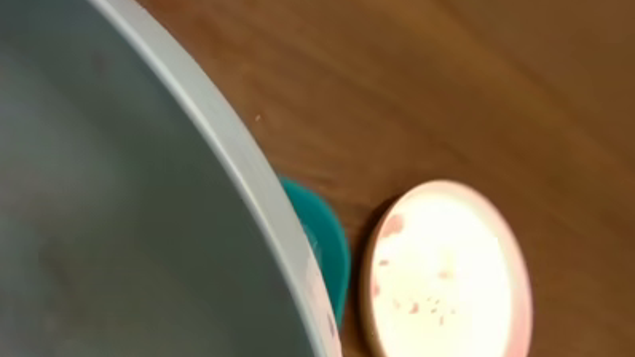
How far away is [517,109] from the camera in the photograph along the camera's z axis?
56.6 centimetres

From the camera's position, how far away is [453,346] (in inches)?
15.75

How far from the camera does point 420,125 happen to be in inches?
18.43

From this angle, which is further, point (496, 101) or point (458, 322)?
point (496, 101)

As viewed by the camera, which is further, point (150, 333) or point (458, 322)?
point (458, 322)

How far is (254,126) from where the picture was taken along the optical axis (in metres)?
0.369

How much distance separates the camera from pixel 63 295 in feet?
0.426

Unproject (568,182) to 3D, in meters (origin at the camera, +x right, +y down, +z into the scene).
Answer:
(0.289, 0.005, 0.581)

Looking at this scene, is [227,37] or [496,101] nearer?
[227,37]

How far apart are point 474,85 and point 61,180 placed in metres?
0.474

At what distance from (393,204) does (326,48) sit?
13.9cm

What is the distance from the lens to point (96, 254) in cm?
12.4

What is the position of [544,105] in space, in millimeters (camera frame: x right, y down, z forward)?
(265, -84, 597)

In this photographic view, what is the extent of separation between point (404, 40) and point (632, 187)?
406mm

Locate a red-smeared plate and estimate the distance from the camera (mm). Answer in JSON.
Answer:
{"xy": [74, 251], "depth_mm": 126}

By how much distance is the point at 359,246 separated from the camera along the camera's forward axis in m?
0.389

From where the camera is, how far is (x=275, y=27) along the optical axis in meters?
0.407

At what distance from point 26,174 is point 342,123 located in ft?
1.007
